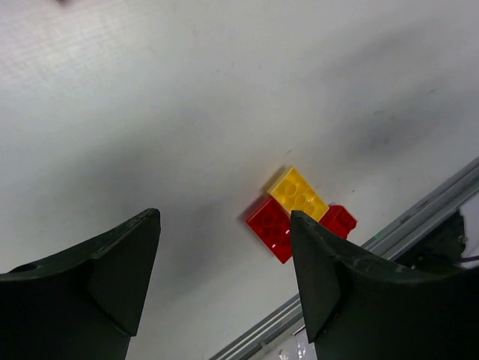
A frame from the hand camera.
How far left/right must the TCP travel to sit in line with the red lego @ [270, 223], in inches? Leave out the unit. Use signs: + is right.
+1.5
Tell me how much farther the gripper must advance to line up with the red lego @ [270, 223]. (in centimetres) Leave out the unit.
5.5
